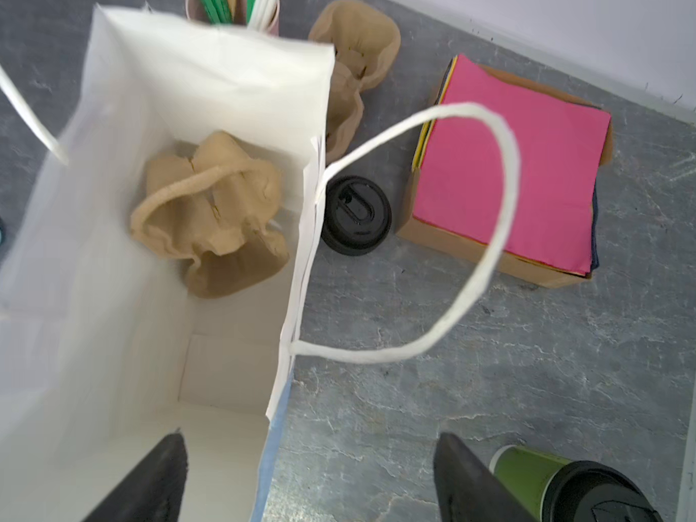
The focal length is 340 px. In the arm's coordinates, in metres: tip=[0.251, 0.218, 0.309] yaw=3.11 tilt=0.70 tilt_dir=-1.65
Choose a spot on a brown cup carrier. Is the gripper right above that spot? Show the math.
Brown cup carrier: pixel (218, 213)
Spot straight below the gripper: (293, 373)
Error right in the image ≈ -0.065 m
Error up in the image ≈ 0.129 m
Image right, in the arm's axes = (cos(yaw), sin(yaw)) = (cos(3.11), sin(3.11)) = (-1.000, 0.032)
Image up, in the arm's axes = (-sin(yaw), cos(yaw)) = (-0.032, -1.000)
Move = error right * image right + error up * image up = -0.065 * (-1.000, 0.032) + 0.129 * (-0.032, -1.000) = (0.061, -0.131) m
New position = tip + move = (0.251, 0.218) + (0.061, -0.131) = (0.312, 0.087) m
Length of the move = sqrt(0.061^2 + (-0.131)^2) = 0.145 m
Lined up (within 0.02 m)? 0.145 >= 0.02, so no
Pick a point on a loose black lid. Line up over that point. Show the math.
Loose black lid: pixel (355, 216)
Spot straight below the gripper: (293, 373)
Error right in the image ≈ 0.070 m
Error up in the image ≈ 0.165 m
Image right, in the arm's axes = (cos(yaw), sin(yaw)) = (cos(3.11), sin(3.11)) = (-1.000, 0.032)
Image up, in the arm's axes = (-sin(yaw), cos(yaw)) = (-0.032, -1.000)
Move = error right * image right + error up * image up = 0.070 * (-1.000, 0.032) + 0.165 * (-0.032, -1.000) = (-0.075, -0.163) m
New position = tip + move = (0.251, 0.218) + (-0.075, -0.163) = (0.176, 0.055) m
Length of the move = sqrt((-0.075)^2 + (-0.163)^2) = 0.179 m
Already lined up (within 0.02 m)? 0.179 >= 0.02, so no
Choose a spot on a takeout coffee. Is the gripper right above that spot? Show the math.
Takeout coffee: pixel (575, 504)
Spot straight below the gripper: (293, 373)
Error right in the image ≈ 0.220 m
Error up in the image ≈ -0.085 m
Image right, in the arm's axes = (cos(yaw), sin(yaw)) = (cos(3.11), sin(3.11)) = (-1.000, 0.032)
Image up, in the arm's axes = (-sin(yaw), cos(yaw)) = (-0.032, -1.000)
Move = error right * image right + error up * image up = 0.220 * (-1.000, 0.032) + (-0.085) * (-0.032, -1.000) = (-0.217, 0.092) m
New position = tip + move = (0.251, 0.218) + (-0.217, 0.092) = (0.034, 0.310) m
Length of the move = sqrt((-0.217)^2 + 0.092^2) = 0.236 m
Lined up (within 0.02 m)? 0.236 >= 0.02, so no
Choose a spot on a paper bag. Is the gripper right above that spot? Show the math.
Paper bag: pixel (132, 282)
Spot straight below the gripper: (293, 373)
Error right in the image ≈ -0.115 m
Error up in the image ≈ 0.069 m
Image right, in the arm's axes = (cos(yaw), sin(yaw)) = (cos(3.11), sin(3.11)) = (-1.000, 0.032)
Image up, in the arm's axes = (-sin(yaw), cos(yaw)) = (-0.032, -1.000)
Move = error right * image right + error up * image up = -0.115 * (-1.000, 0.032) + 0.069 * (-0.032, -1.000) = (0.113, -0.073) m
New position = tip + move = (0.251, 0.218) + (0.113, -0.073) = (0.364, 0.145) m
Length of the move = sqrt(0.113^2 + (-0.073)^2) = 0.135 m
Lined up (within 0.02 m)? 0.135 >= 0.02, so no
